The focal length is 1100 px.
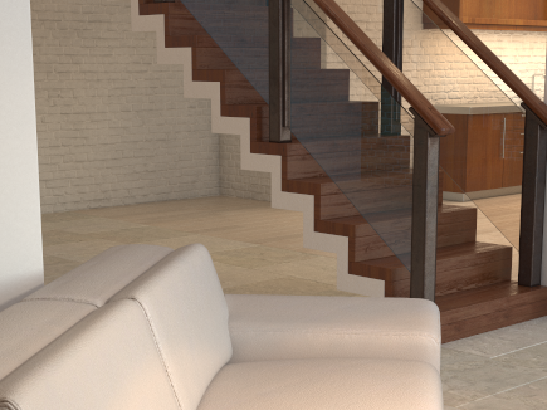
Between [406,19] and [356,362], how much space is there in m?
3.44

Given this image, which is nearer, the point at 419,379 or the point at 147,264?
the point at 419,379

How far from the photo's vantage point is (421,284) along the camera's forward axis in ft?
17.2

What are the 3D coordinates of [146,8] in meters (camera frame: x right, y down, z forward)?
(-0.75, -1.15, 6.64)

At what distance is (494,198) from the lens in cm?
603

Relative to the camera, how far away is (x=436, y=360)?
11.6 feet

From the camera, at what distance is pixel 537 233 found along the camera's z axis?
583 cm

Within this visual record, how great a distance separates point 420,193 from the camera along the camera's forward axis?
17.1 ft

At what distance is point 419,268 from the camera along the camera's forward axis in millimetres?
5246

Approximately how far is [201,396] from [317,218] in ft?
8.98

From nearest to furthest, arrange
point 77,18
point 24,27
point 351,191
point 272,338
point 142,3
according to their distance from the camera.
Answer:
point 24,27 → point 272,338 → point 351,191 → point 142,3 → point 77,18

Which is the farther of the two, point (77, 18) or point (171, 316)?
point (77, 18)

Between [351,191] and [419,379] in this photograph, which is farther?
[351,191]

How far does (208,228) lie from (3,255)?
5.88 m

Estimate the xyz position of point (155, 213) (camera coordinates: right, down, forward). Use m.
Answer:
(-1.08, 0.08, 10.06)

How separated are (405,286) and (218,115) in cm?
155

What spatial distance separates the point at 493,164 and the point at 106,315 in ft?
12.5

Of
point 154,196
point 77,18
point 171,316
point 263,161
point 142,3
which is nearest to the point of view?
point 171,316

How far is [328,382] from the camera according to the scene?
312cm

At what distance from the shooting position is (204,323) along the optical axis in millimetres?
3310

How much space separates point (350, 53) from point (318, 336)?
2.29 meters

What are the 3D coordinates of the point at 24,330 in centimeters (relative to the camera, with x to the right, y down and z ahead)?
(-57, 29, 250)

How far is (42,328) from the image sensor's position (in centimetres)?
253
